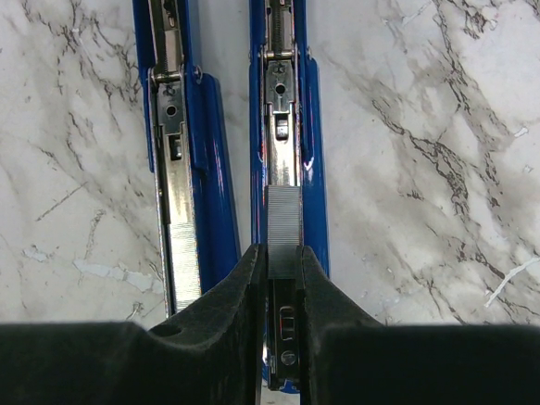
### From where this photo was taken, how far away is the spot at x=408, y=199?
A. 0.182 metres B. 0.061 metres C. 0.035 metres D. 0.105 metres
A. 0.182 metres

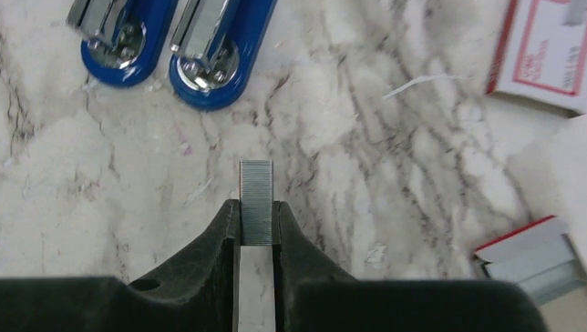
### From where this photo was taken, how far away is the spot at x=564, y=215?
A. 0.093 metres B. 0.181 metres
B. 0.181 metres

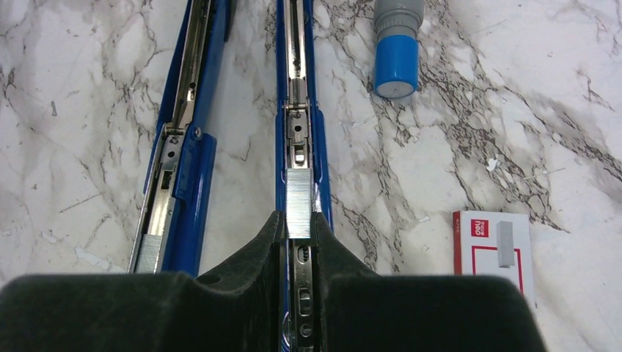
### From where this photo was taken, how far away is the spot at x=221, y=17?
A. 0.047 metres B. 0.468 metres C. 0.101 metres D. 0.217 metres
D. 0.217 metres

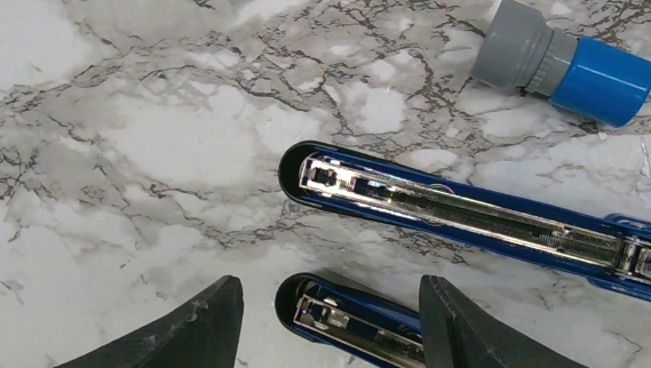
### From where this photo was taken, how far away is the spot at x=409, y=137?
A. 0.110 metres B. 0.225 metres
B. 0.225 metres

